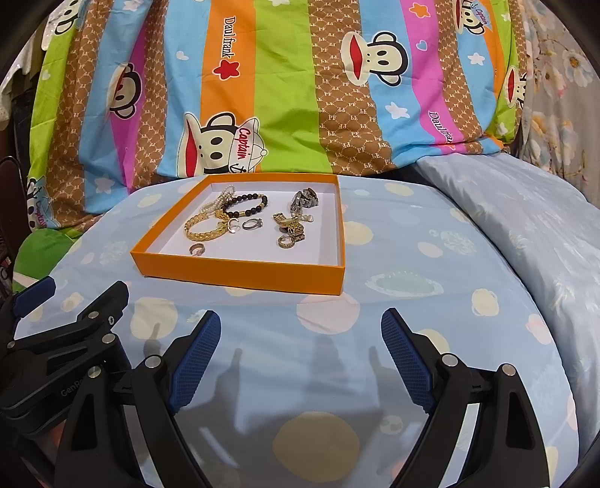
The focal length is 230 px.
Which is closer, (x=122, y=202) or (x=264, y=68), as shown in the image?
(x=122, y=202)

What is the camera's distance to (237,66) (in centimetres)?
42.4

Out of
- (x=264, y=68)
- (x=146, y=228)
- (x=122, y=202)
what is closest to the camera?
(x=146, y=228)

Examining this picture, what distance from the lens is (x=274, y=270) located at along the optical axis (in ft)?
0.586

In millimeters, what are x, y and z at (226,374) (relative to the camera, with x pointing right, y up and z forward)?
(-50, -82, 135)

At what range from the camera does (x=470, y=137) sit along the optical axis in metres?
0.465

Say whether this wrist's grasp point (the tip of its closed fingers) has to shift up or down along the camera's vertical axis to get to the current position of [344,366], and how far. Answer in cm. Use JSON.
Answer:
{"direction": "down", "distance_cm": 3.9}

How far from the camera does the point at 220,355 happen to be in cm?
14.6

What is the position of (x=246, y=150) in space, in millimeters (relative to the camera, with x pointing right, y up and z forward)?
(-123, 231, 479)

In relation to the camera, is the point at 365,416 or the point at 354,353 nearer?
the point at 365,416

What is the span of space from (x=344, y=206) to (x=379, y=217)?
52 millimetres

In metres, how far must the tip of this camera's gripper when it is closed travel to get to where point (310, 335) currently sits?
0.039

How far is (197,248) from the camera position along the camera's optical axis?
243 mm

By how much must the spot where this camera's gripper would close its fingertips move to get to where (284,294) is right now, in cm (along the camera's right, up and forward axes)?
(-1.6, 0.2, 6.2)

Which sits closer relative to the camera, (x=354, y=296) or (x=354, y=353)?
(x=354, y=353)

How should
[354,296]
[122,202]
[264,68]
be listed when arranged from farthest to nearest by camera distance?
[264,68] > [122,202] > [354,296]

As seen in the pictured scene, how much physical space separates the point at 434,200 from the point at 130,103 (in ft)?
2.711

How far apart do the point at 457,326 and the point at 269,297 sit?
0.534 feet

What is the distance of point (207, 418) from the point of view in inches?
4.28

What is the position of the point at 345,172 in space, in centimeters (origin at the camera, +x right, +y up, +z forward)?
(9.5, 17.2, 47.3)

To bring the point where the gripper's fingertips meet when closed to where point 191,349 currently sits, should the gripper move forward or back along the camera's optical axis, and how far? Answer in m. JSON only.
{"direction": "back", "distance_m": 0.055}

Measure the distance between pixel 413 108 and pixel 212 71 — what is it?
0.519 meters

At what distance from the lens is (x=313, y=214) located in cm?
29.7

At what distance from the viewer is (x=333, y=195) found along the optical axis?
0.340 metres

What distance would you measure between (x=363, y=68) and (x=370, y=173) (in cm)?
31.6

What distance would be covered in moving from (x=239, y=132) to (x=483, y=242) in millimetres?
524

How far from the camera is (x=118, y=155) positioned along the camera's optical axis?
0.463 m
